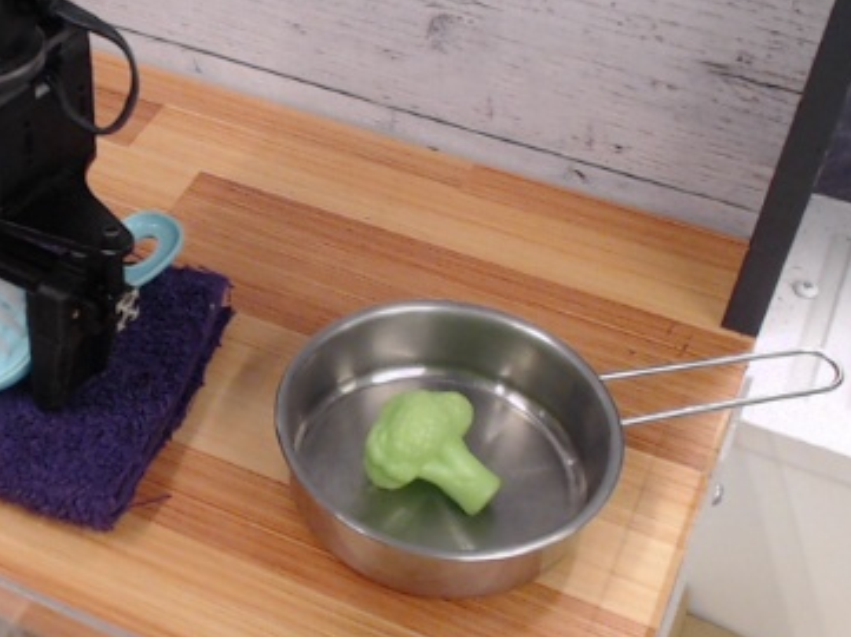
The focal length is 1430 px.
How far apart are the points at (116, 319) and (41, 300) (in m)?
0.022
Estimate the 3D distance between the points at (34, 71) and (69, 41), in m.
0.021
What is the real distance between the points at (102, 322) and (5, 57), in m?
0.078
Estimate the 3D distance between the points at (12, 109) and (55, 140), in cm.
2.3
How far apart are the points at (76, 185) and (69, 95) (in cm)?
2.5
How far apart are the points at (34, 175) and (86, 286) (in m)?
0.035
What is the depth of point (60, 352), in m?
0.407
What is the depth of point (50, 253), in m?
0.415
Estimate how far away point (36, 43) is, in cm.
38.2
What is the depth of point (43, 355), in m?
0.412
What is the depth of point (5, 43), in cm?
37.3
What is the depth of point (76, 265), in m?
0.398
